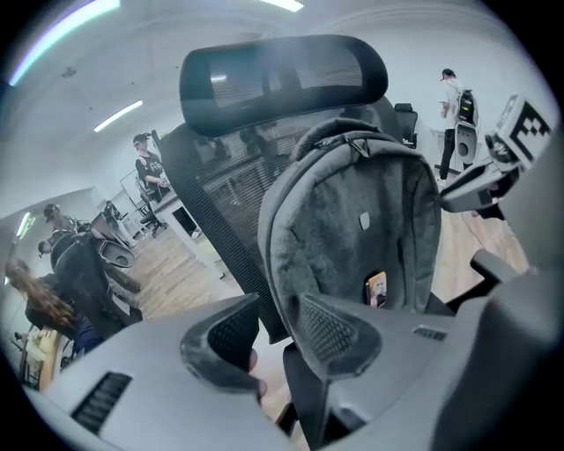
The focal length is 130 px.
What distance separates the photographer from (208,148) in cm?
18.3

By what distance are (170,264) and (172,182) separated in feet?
6.538

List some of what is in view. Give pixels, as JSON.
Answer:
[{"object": "backpack", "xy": [352, 220]}]

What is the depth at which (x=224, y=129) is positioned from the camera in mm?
171

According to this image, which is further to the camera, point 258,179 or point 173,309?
point 173,309

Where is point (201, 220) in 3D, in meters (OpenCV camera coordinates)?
(-0.133, -0.009, 0.203)

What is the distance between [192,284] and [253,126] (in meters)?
1.495

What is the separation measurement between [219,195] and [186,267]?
1.658 metres

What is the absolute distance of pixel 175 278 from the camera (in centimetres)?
127.0

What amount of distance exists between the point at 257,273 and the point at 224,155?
0.699 ft

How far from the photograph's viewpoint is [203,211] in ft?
0.664

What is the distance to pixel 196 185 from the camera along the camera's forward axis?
0.635 ft

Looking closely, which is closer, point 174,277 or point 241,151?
point 241,151

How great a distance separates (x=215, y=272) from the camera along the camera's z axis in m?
1.081

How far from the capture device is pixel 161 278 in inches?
52.59

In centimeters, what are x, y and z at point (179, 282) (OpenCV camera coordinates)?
(-114.0, 63.2, 121.3)

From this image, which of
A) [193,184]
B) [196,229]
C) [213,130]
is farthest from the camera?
[196,229]

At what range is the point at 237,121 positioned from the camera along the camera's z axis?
16.9 cm
